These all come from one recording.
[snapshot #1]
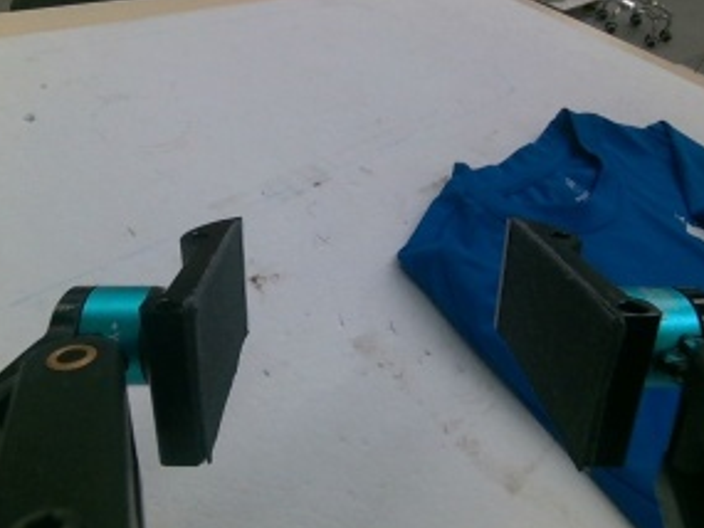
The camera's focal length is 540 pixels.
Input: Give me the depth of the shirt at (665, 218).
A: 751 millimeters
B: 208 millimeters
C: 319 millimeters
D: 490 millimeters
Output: C
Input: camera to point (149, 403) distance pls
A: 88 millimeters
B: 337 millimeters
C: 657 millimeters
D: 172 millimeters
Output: D
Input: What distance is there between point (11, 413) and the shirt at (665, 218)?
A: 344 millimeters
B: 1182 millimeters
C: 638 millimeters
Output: A
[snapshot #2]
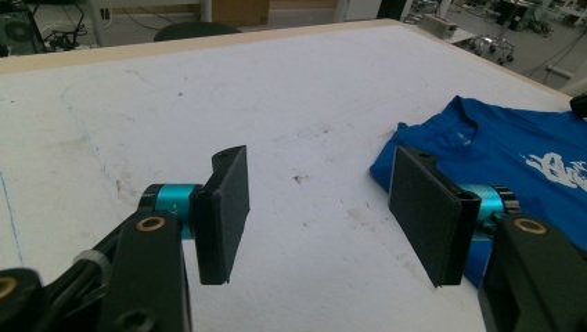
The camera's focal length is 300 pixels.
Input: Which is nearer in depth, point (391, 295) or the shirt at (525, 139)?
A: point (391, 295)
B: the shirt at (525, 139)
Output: A
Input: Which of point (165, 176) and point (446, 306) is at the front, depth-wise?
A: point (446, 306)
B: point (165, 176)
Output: A
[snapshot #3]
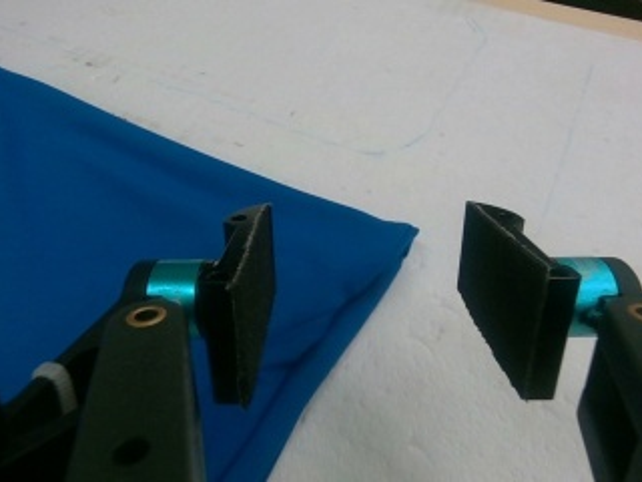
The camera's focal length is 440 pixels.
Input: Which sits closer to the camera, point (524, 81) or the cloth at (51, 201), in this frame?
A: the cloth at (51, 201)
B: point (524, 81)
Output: A
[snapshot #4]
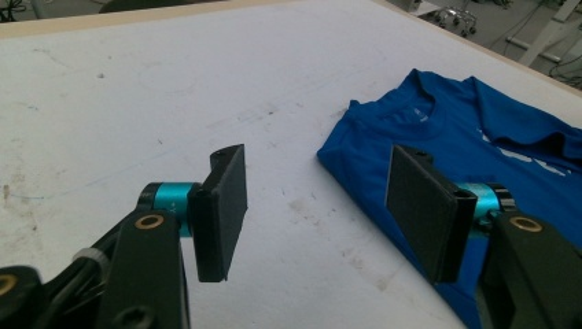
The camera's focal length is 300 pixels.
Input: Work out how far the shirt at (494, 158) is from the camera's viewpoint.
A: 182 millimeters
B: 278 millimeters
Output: B
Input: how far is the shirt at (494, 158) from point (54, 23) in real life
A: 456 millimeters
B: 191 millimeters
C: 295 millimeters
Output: A
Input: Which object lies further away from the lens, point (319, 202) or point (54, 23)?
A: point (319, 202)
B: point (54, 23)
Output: B
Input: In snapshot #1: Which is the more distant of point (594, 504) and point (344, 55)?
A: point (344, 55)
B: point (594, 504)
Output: A
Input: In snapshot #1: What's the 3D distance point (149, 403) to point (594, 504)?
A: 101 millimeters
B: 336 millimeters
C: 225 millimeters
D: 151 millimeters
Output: D
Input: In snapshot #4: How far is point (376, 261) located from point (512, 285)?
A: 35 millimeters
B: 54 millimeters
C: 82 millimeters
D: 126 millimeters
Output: D
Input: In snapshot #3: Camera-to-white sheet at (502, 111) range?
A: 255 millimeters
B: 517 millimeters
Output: A
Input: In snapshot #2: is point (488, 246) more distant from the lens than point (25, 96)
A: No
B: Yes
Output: A
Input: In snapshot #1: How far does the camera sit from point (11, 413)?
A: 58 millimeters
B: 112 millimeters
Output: A
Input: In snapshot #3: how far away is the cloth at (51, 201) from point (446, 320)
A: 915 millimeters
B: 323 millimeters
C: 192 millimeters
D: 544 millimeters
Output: C
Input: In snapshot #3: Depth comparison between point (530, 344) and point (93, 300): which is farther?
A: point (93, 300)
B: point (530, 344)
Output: A
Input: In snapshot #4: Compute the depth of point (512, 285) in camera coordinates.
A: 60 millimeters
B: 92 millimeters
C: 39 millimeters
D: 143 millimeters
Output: A
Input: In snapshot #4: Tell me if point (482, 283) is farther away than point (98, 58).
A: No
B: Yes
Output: A
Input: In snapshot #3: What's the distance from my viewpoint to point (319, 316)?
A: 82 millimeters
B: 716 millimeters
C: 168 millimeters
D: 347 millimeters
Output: C
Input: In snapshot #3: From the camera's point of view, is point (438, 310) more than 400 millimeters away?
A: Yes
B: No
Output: B
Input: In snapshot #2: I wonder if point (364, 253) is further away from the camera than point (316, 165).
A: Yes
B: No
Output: B
